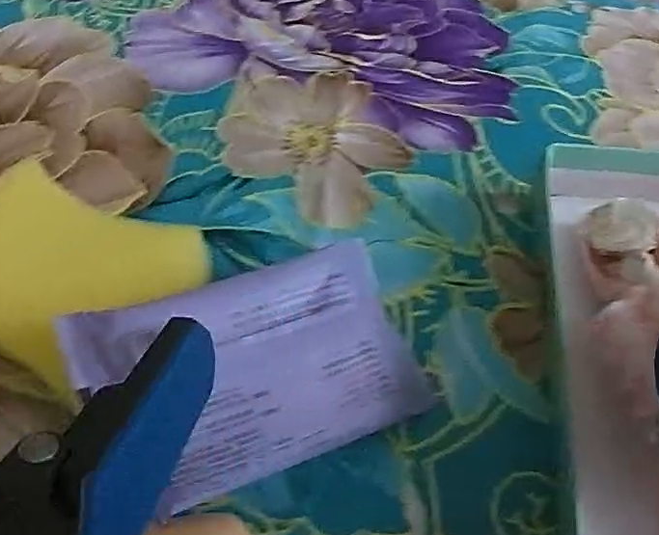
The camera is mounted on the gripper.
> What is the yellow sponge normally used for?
Wiping and cleaning
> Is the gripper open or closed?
It is open
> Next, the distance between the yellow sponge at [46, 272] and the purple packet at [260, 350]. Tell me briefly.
Going straight from the yellow sponge at [46, 272] to the purple packet at [260, 350] covers 7.8 centimetres.
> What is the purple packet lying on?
The purple packet is lying on a teal cloth with a flower pattern.
